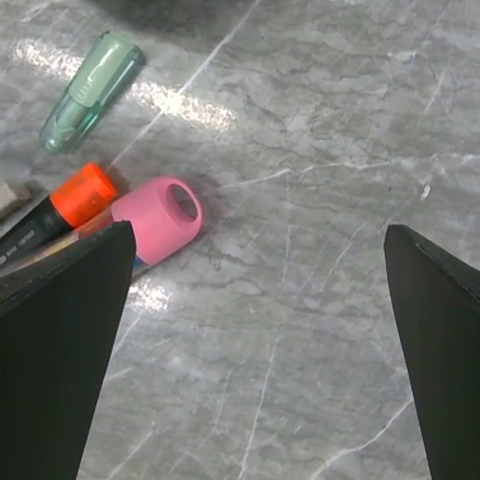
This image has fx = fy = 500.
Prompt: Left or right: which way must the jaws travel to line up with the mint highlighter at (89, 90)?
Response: left

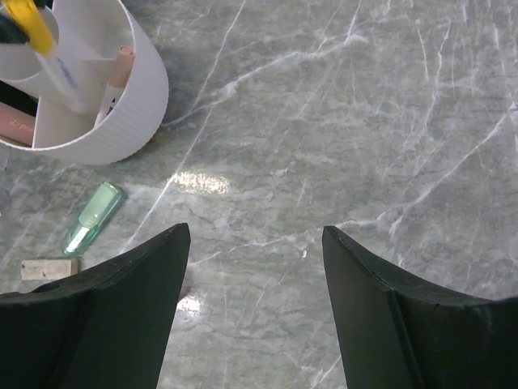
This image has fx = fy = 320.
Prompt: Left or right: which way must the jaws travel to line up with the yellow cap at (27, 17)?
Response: left

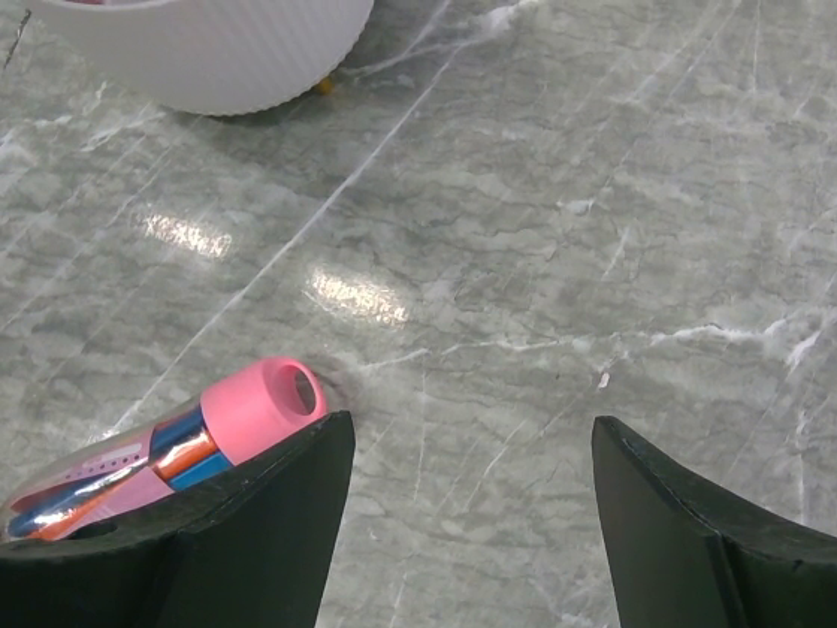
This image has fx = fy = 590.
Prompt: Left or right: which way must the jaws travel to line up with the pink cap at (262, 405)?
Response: left

